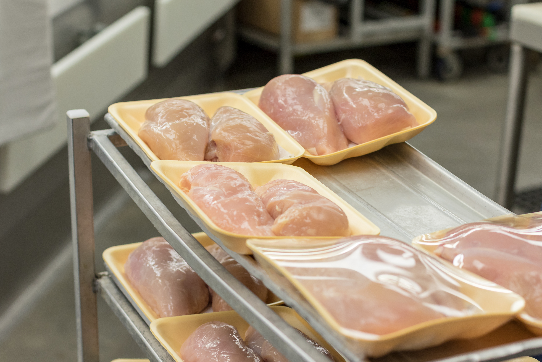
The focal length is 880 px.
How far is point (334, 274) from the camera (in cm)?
76.6
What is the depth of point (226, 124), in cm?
100.5
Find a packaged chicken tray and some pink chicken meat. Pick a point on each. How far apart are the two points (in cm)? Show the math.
Packaged chicken tray: pixel (387, 292), depth ≈ 74.6 cm
Pink chicken meat: pixel (226, 199), depth ≈ 85.2 cm
Difference in the image plane ≈ 16.1 cm
Depth difference = 85.2 − 74.6 = 10.6 cm
Straight-line distance = √(difference in the image plane² + depth difference²) = √(16.1² + 10.6²) = 19.3 cm
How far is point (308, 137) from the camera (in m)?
1.04
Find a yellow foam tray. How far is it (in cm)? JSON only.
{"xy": [420, 332], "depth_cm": 71.8}
